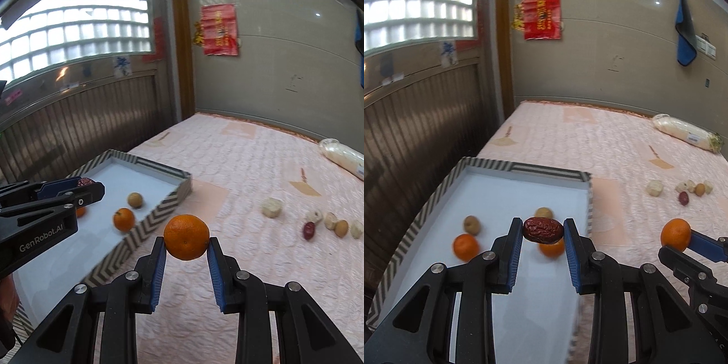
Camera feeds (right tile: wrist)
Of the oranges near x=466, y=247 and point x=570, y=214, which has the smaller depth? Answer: Closer: the oranges near x=466, y=247
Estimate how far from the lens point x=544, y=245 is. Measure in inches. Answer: It's about 7.0 in away.
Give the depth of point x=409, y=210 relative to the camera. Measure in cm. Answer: Around 29.5 cm.
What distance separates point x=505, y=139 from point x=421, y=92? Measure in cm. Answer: That's roughly 24.6 cm.
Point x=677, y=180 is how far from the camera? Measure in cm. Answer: Around 30.2 cm.
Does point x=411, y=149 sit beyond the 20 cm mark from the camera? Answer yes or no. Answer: Yes
